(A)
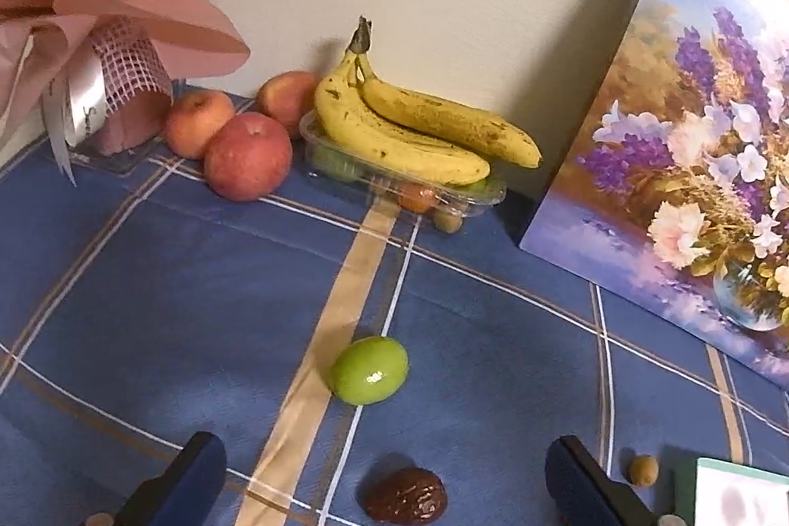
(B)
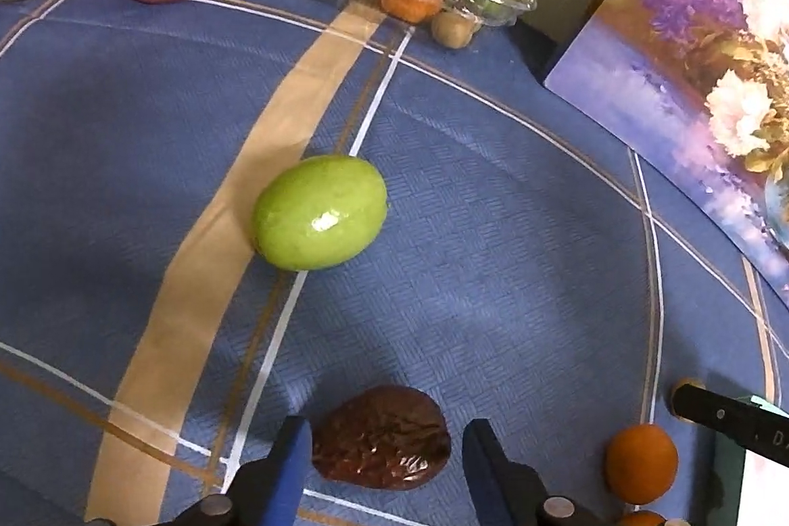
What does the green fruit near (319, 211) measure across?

48 millimetres

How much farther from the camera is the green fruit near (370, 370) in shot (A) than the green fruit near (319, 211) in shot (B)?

113 millimetres

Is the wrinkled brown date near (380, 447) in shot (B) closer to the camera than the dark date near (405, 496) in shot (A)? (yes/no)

Yes

